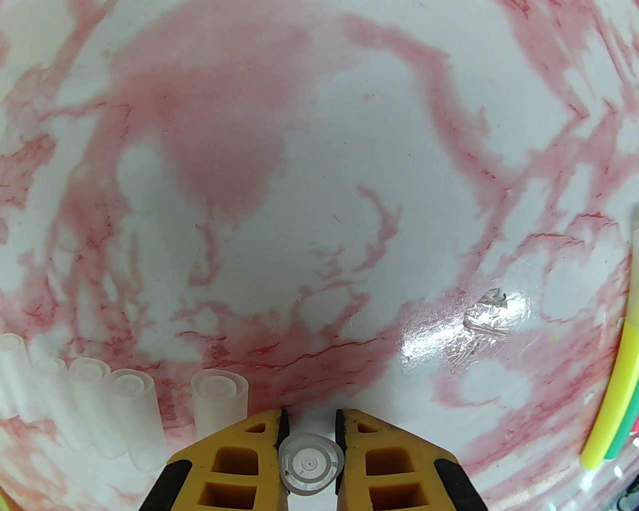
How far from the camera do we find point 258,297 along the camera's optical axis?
8.1 centimetres

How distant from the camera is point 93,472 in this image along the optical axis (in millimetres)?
110

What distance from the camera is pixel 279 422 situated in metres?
0.080

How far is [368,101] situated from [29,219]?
0.338 feet

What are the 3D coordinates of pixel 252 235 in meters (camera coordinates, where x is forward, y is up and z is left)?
(0.076, 0.005, 0.013)

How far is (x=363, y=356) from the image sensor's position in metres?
0.085

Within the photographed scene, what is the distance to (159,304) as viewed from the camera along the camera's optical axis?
0.268 ft

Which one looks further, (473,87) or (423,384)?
(423,384)

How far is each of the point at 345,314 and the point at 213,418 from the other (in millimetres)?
48

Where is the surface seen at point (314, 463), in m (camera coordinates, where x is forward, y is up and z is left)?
(0.065, -0.046, -0.001)

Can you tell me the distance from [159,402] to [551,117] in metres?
0.143

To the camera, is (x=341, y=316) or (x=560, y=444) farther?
(x=560, y=444)

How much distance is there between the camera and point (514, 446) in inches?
3.92

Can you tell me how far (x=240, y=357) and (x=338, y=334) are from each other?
2.7cm

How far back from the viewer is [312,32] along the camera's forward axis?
0.206 ft

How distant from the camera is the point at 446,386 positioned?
89 mm
